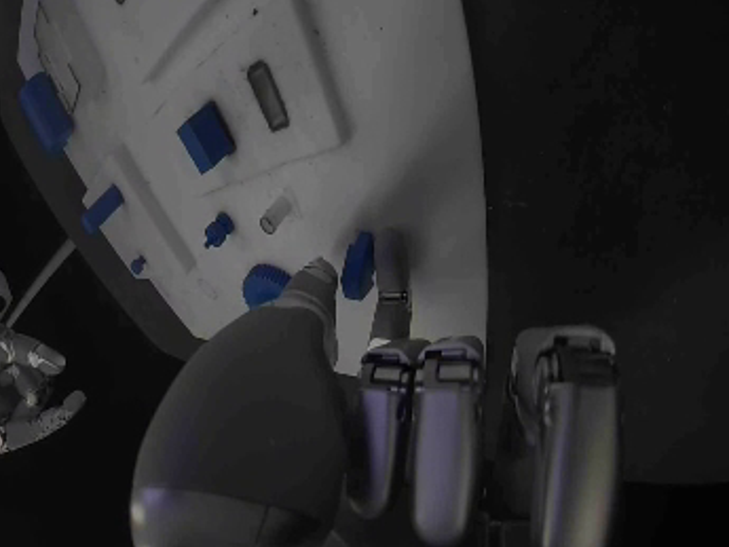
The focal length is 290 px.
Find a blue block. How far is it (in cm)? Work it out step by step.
Position in the image: (206, 136)
Edge pixels: (194, 115), (219, 160)
Size in pixels = √((219 - 194)² + (160 - 115)²) = 51 px
Physical size ≈ 2.1 cm
Depth = focal length · physical size / size in pixels = 290 · 2.1 / 51 = 11.9 cm
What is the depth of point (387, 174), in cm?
11.9
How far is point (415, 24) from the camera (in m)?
0.076
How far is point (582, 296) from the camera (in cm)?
11.6
